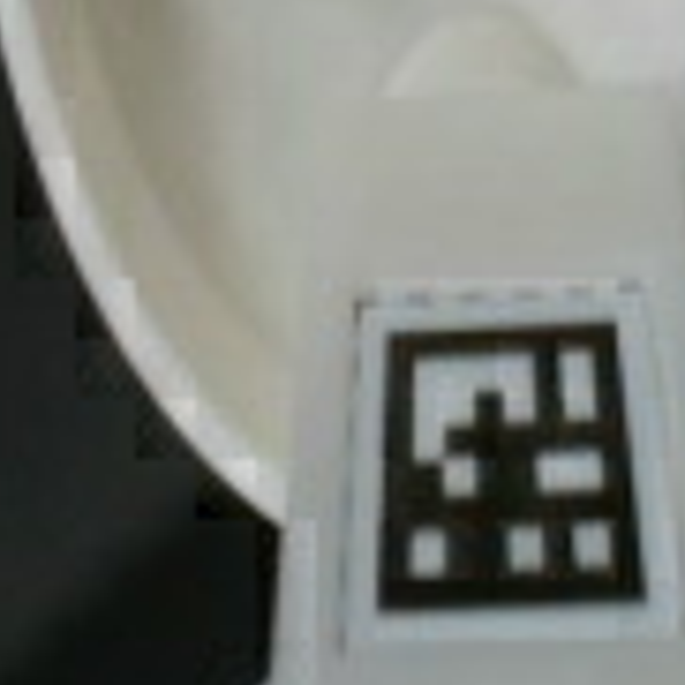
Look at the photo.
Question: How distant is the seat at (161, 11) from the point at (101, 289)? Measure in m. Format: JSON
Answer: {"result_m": 0.023}

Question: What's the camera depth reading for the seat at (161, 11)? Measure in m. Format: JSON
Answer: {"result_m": 0.149}

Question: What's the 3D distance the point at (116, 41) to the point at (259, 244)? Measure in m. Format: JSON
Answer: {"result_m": 0.023}

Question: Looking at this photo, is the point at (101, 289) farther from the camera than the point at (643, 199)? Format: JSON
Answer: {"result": true}

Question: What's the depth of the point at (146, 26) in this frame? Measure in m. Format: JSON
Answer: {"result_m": 0.148}

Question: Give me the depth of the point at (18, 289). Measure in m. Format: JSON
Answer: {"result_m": 0.166}

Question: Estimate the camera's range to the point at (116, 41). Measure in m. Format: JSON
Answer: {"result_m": 0.146}

